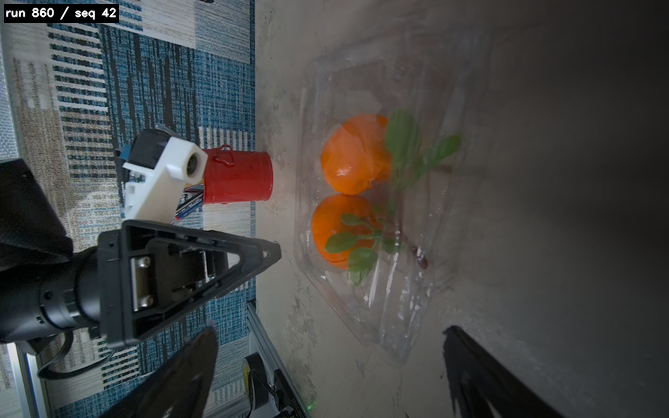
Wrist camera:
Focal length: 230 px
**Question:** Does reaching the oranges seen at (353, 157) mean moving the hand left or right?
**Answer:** Right.

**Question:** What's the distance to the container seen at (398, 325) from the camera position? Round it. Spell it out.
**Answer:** Nine inches.

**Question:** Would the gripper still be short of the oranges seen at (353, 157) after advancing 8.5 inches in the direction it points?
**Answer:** No.

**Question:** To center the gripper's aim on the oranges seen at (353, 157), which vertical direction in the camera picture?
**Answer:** Up.

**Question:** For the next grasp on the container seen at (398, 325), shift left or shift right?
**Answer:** Right.

